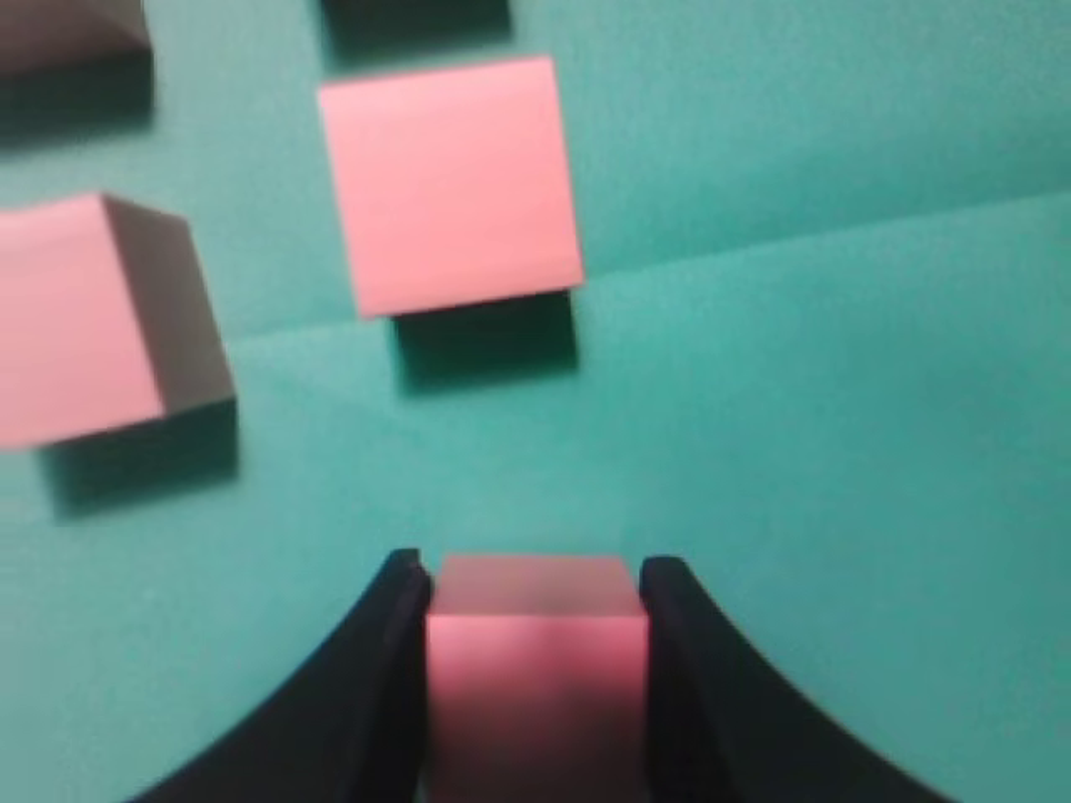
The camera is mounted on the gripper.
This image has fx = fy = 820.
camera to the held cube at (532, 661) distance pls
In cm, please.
The held cube at (532, 661) sits about 10.7 cm away.
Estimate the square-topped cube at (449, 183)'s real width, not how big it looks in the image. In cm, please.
Around 2.9 cm, I'd say.
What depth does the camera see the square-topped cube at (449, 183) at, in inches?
4.1 in or so.
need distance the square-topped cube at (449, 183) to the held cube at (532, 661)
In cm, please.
They're about 6.3 cm apart.
